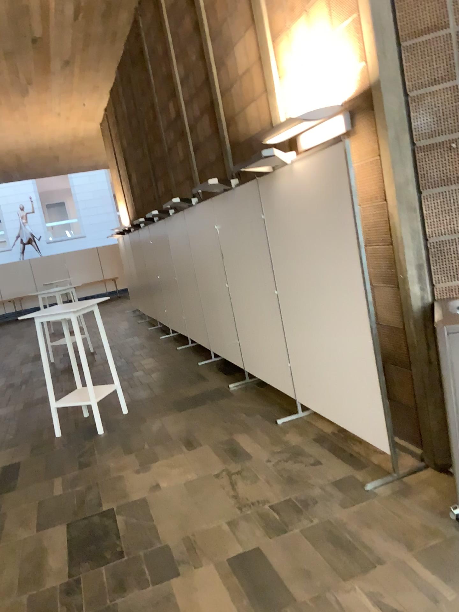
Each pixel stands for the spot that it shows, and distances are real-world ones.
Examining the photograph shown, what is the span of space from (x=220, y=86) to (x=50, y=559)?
4.00 m

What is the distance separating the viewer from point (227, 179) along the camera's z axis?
13.8 ft

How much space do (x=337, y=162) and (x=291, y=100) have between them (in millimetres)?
833

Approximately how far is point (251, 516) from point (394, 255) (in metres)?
1.68

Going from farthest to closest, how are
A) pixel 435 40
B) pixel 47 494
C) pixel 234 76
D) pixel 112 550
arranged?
1. pixel 234 76
2. pixel 47 494
3. pixel 112 550
4. pixel 435 40

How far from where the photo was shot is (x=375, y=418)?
2994 mm

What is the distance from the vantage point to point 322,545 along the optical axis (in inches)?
96.5

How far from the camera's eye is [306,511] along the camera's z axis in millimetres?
2752

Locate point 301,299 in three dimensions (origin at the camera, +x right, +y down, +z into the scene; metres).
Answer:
(0.51, 0.00, 3.55)

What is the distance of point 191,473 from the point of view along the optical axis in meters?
3.46

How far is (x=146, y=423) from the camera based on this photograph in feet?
15.1

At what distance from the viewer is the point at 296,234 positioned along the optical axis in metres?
3.40

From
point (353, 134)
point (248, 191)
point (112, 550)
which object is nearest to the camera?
point (112, 550)

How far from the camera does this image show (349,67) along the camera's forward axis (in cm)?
289

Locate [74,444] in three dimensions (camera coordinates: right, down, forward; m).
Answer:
(-1.35, 1.27, 4.41)

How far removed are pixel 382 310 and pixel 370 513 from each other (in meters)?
1.17

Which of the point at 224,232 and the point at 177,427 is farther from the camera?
the point at 224,232

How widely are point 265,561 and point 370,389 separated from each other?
1129 mm

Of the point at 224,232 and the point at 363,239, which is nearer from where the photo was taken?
the point at 363,239

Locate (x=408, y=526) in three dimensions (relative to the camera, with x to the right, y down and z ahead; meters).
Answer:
(0.89, 1.12, 2.49)

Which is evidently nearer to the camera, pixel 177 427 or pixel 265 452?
pixel 265 452

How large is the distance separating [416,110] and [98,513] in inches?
118

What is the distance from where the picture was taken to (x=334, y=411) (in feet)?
11.5
